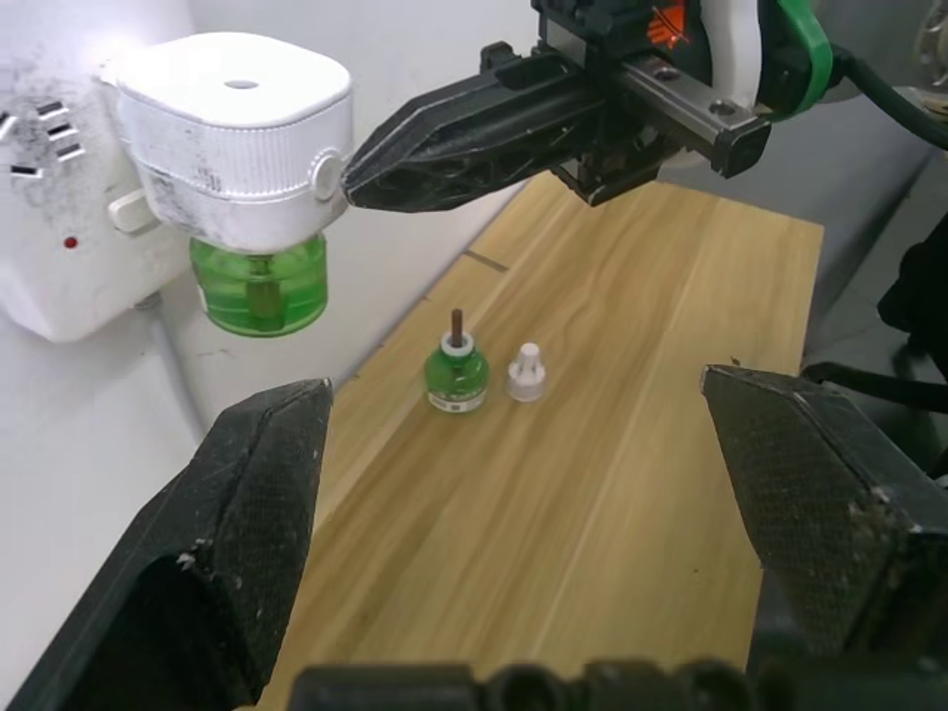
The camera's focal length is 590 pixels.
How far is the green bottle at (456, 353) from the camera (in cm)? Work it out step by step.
Actual size ≈ 6.8 cm
Edges: (456, 310), (456, 412)
Apparent size = 412 - 310 = 102 px
Distance from the camera = focal length × actual size / apparent size = 590 × 6.8 / 102 = 39.3 cm
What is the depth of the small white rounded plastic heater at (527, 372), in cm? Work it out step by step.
Actual size ≈ 2.5 cm
Edges: (508, 371), (545, 374)
Apparent size = √((545 - 508)² + (374 - 371)²) = 37 px
Distance from the camera = focal length × actual size / apparent size = 590 × 2.5 / 37 = 39.9 cm
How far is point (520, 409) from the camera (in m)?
0.410
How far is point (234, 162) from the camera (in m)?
0.151
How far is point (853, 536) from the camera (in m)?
0.066
